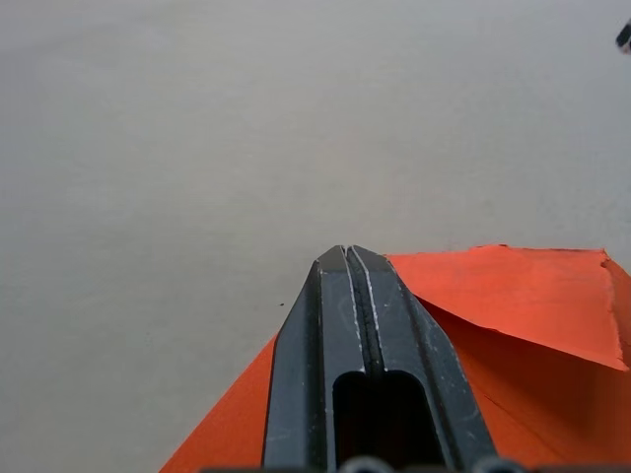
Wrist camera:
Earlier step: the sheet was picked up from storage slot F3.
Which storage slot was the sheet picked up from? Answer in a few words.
Slot F3
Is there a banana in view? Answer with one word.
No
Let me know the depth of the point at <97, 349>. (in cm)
8.8
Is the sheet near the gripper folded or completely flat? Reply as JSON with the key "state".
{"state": "folded"}
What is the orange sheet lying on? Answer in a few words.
A plain grey surface
